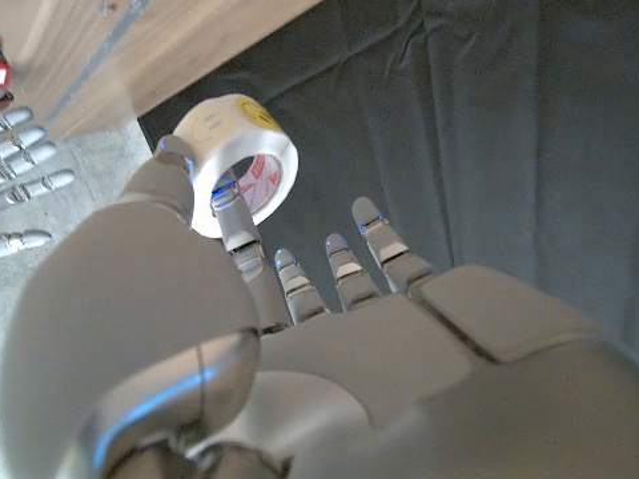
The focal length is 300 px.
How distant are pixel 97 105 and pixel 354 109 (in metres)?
0.497

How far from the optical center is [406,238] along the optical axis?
530mm

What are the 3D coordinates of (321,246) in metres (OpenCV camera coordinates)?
(0.000, 0.015, 0.641)

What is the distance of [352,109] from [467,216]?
0.744 feet

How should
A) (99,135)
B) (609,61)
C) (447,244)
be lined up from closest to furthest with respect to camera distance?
1. (609,61)
2. (447,244)
3. (99,135)

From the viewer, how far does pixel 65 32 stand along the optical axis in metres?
0.266

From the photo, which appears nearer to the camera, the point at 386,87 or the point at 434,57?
the point at 434,57

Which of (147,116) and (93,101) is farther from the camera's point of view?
(147,116)

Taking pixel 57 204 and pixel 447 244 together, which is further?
pixel 57 204

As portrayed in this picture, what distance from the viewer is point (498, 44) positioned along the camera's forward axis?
370 mm

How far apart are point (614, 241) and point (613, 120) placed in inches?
4.98

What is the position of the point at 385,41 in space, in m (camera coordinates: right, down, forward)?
(0.085, -0.245, 0.424)

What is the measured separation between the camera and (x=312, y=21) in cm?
46.2

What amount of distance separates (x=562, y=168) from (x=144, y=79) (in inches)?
24.31

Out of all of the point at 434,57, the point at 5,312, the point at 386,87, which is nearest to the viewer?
the point at 434,57

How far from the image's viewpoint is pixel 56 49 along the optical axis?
29.0 centimetres

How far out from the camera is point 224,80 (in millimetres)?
597

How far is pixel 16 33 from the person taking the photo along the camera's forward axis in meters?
0.238

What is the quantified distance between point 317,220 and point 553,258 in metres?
0.363

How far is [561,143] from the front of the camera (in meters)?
0.380

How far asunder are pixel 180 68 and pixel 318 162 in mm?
290

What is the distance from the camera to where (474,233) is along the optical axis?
46.9 cm

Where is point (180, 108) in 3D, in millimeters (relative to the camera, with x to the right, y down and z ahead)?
(-348, -300, 702)
